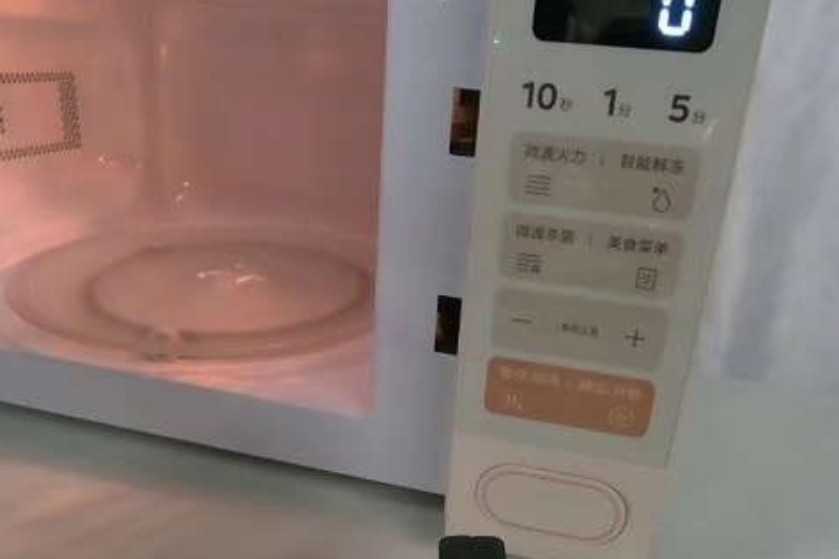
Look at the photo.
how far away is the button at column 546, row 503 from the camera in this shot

Estimated at 26.3 centimetres.

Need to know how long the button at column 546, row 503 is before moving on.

It measures roughly 5.7 centimetres.

